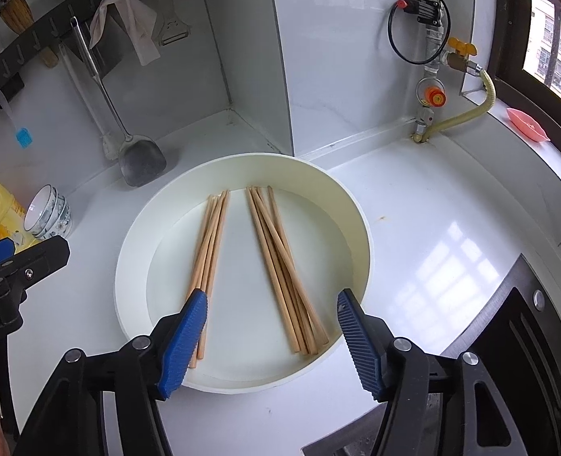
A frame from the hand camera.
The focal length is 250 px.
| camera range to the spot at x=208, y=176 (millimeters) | 340 |
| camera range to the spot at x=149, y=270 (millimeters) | 303 |
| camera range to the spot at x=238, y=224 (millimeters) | 332 |
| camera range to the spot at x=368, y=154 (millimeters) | 426 |
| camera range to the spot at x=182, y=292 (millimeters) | 281 |
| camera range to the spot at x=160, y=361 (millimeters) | 65 |
